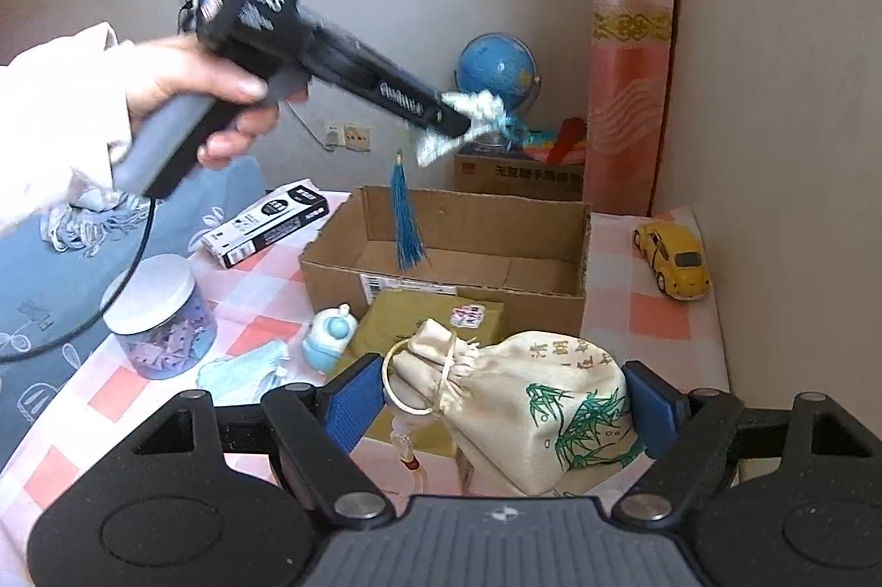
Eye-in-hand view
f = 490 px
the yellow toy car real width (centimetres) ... 5.2
